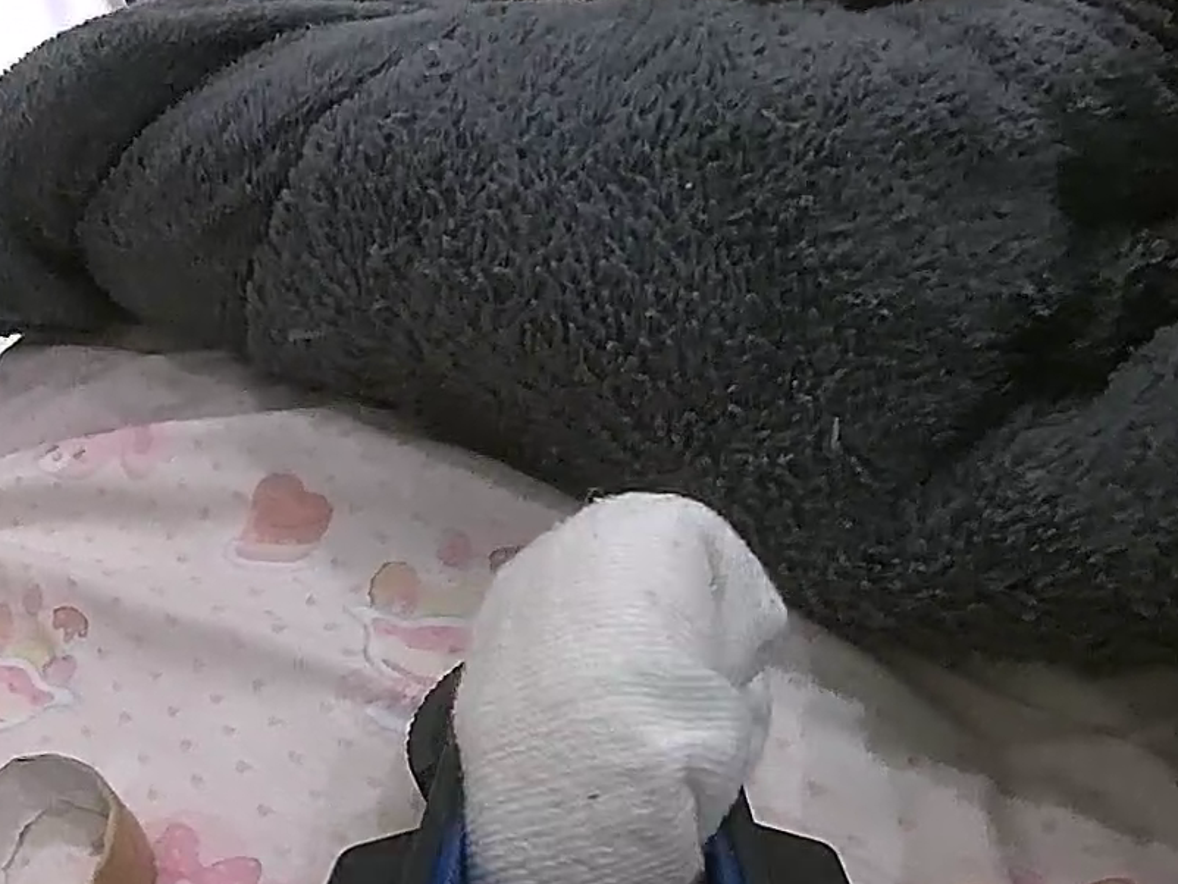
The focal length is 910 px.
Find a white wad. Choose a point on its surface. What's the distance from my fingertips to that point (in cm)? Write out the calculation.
Where the fingertips would meet: at (594, 779), depth ~ 12.9 cm
White wad: at (610, 790), depth ~ 9.1 cm
Ahead = object depth - fingertip depth = 9.1 - 12.9 = -3.8 cm
Right of the fingertips ~ 0.1 cm
Down from the fingertips ~ -0.9 cm
Straight-line distance = sqrt(ahead**2 + right**2 + down**2) = sqrt((-3.8)**2 + 0.1**2 + (-0.9)**2) = 3.9 cm
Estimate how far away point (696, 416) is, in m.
0.191
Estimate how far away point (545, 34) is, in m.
0.222
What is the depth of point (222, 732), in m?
0.208
